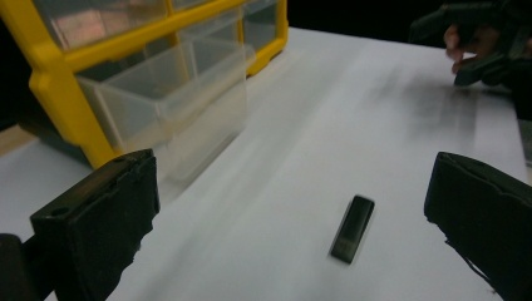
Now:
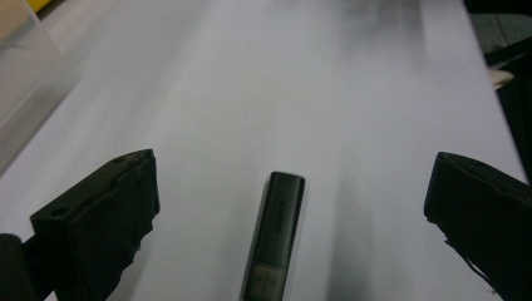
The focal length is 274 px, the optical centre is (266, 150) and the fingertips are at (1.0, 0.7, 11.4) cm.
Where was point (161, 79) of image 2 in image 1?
[292, 134]
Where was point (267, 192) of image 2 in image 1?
[350, 207]
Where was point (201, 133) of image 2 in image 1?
[313, 169]
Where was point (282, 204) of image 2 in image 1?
[359, 212]
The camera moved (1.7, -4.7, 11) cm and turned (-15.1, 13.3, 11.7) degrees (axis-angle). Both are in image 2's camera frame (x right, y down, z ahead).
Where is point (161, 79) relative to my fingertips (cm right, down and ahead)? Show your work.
Match in image 1: (292, 134)
Lens distortion: small
Without the rotation = (292, 134) rotated by (15.1, -13.3, -11.7) degrees = (216, 60)
Parallax in x = 216 - 161 = 55 px
Pixels from centre = 216 - 266 = -50 px
Depth = (focal length * move right - pixels from centre * move ahead) / parallax = (274 * 1.7 - (-50) * 11) / 55 = (465.8 - (-550)) / 55 = 1015.8 / 55 = 18.5 cm
Right of the camera = (x - centre x) * depth / focal length = (161 - 266) * 18.5 / 274 = -7.1 cm
Down from the camera = (y - centre y) * depth / focal length = (79 - 150) * 18.5 / 274 = -4.8 cm
Offset = (right, down, depth) - fingertips = (-7.1, -4.8, 18.5) - (1.0, 0.7, 11.4) = (-8.1, -5.5, 7.1) cm
Between the fingers? no
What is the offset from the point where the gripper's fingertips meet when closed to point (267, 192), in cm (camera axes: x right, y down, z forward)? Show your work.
Match in image 1: (350, 207)
Lens distortion: small
Without the rotation = (350, 207) rotated by (15.1, -13.3, -11.7) degrees = (285, 122)
Parallax in y = 122 - 192 = -70 px
Pixels from centre = 122 - 150 = -28 px
Depth = (focal length * move down - pixels from centre * move ahead) / parallax = (274 * (-4.7) - (-28) * 11) / (-70) = (-1287.8 - (-308)) / (-70) = -979.8 / (-70) = 14.0 cm
Right of the camera = (x - centre x) * depth / focal length = (267 - 266) * 14.0 / 274 = 0.1 cm
Down from the camera = (y - centre y) * depth / focal length = (192 - 150) * 14.0 / 274 = 2.1 cm
Offset = (right, down, depth) - fingertips = (0.1, 2.1, 14.0) - (1.0, 0.7, 11.4) = (-0.9, 1.4, 2.6) cm
Between the fingers? no
